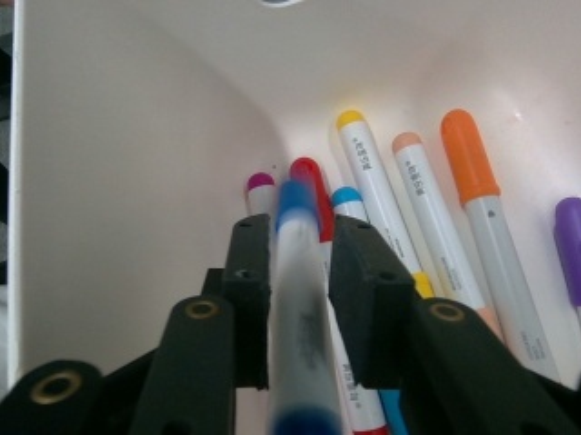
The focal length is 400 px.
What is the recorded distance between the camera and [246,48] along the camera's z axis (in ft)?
0.507

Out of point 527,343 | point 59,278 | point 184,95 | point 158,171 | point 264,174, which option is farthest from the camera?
point 264,174

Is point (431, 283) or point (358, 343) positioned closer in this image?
point (358, 343)

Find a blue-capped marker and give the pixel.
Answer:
(296,272)

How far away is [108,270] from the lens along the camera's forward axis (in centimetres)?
8.1

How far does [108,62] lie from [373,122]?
13.8cm

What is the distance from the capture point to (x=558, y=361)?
0.171 m

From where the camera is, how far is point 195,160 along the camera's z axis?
147 millimetres

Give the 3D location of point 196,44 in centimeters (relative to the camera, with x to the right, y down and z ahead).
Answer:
(-3.5, -6.4, 14.3)

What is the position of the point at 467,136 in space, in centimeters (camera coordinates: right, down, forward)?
(8.1, -3.7, 18.7)

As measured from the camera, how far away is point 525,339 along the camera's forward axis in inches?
6.46

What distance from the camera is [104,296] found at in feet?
0.235

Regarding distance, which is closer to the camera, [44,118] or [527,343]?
[44,118]

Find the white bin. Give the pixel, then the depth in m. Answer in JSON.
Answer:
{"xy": [149, 136], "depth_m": 0.119}

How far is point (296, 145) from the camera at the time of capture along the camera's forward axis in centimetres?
21.2

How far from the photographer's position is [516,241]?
7.30 inches

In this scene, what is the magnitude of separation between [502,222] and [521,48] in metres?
0.077

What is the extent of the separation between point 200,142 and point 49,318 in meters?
0.101

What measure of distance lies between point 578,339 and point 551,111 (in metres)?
0.102
